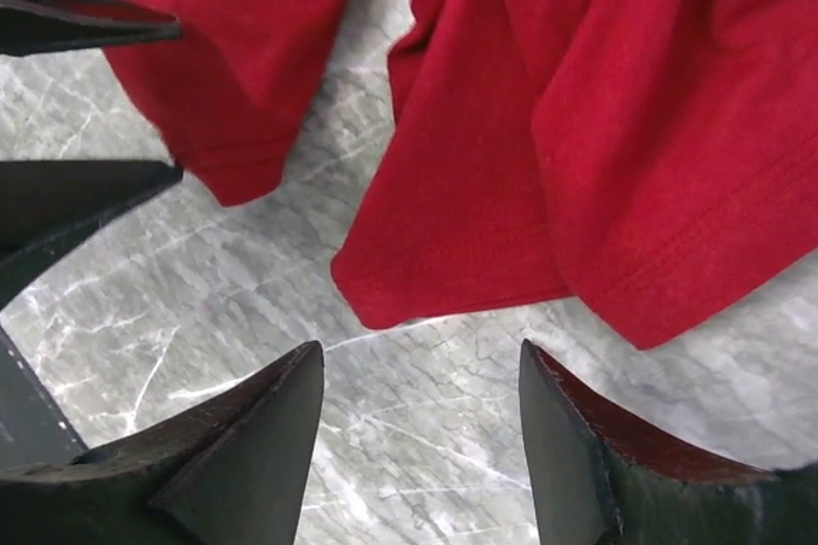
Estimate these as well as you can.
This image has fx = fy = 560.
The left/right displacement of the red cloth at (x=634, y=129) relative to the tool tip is 61 mm to the right.
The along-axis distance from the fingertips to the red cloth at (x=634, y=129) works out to 58 mm.
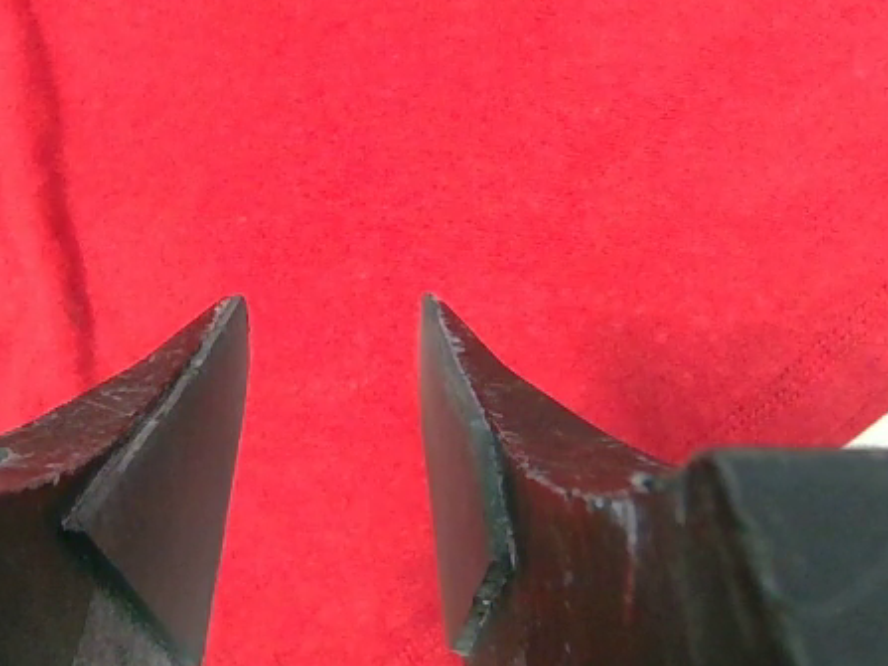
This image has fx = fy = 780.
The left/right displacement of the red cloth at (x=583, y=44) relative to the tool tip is 81 mm to the right.
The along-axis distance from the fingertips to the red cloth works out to 137 mm.
